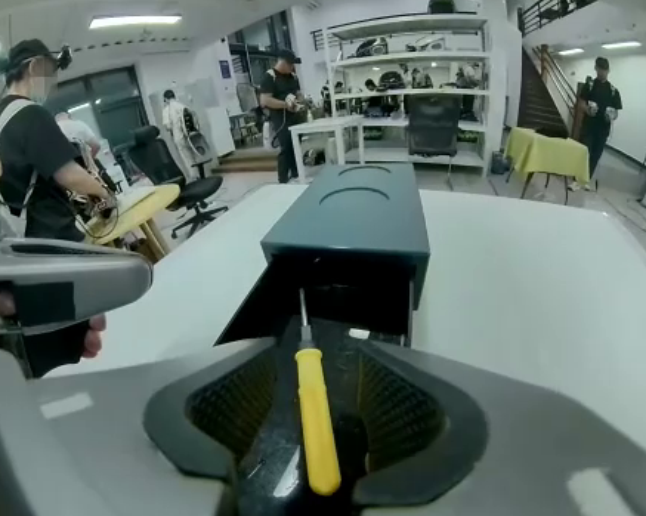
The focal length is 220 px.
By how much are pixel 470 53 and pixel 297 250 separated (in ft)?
9.96

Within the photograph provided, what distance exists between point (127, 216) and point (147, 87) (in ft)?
13.74

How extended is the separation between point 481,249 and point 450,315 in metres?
0.12

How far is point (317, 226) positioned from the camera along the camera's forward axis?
0.21m

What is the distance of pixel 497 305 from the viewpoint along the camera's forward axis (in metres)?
0.19

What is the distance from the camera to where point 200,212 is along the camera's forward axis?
6.982 feet

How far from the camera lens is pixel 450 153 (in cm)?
184.3

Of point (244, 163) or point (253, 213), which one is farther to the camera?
point (244, 163)

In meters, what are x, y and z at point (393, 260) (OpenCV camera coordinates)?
(0.056, 0.003, 0.171)

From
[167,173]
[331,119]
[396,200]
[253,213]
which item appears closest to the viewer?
[396,200]

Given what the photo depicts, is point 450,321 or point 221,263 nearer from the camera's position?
point 450,321

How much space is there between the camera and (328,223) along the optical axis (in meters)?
0.21

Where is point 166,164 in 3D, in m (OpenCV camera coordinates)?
(-1.565, -0.897, 1.822)

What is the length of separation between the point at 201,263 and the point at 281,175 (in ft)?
8.45

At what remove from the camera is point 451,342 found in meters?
0.17

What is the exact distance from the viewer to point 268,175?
3367mm

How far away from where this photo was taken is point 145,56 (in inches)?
95.66

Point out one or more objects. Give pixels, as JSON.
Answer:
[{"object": "screwdriver", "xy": [315, 422]}]
